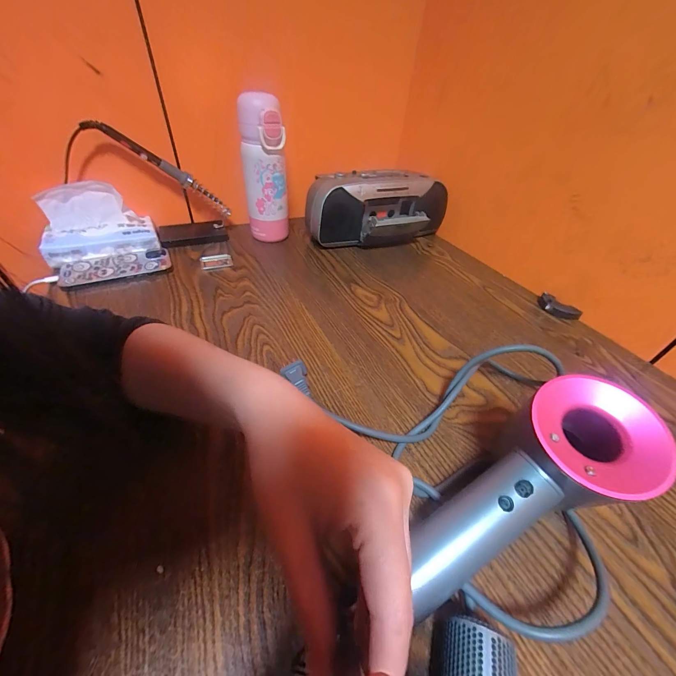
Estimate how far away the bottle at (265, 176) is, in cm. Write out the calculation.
Endpoints: (258, 91), (271, 242)
Physical size ≈ 27.0 cm
Size in pixels = √((271 - 258)² + (242 - 91)²) = 152 px
Focal length ≈ 300 px
Distance from the camera = focal length · physical size / size in pixels = 300 · 27.0 / 152 = 53.3 cm
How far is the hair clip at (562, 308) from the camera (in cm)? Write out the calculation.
Endpoints: (537, 297), (579, 319)
Physical size ≈ 7.2 cm
Size in pixels = √((579 - 537)² + (319 - 297)²) = 47 px
Distance from the camera = focal length · physical size / size in pixels = 300 · 7.2 / 47 = 46.0 cm
